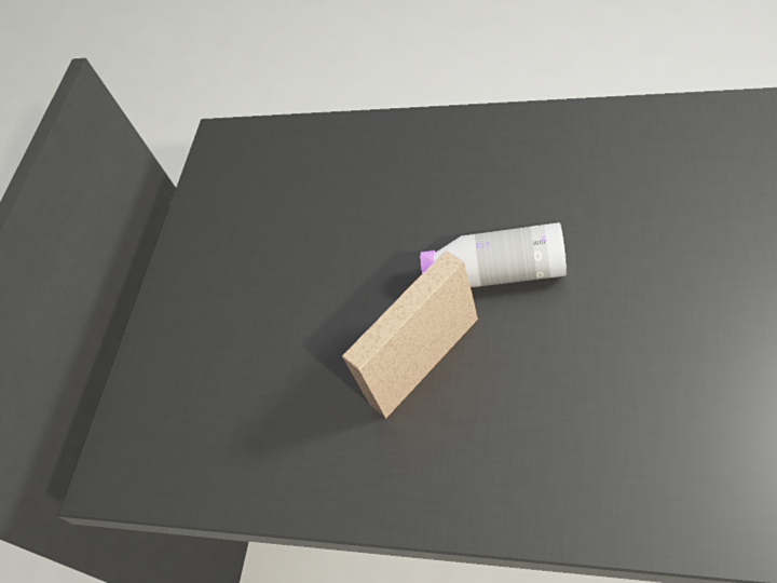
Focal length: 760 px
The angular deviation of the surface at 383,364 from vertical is 0 degrees.
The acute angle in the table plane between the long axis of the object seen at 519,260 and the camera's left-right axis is 1 degree.
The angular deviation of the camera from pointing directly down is 34 degrees.
